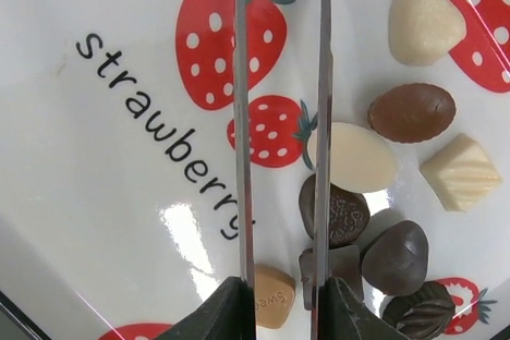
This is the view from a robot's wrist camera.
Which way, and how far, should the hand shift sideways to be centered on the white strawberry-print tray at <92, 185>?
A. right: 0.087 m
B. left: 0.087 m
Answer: B
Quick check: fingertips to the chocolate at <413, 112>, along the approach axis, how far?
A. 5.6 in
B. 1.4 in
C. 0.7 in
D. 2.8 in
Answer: D
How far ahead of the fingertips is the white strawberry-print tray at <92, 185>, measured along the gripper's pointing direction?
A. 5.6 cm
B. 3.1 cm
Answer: A
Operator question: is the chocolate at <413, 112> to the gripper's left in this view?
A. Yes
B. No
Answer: B
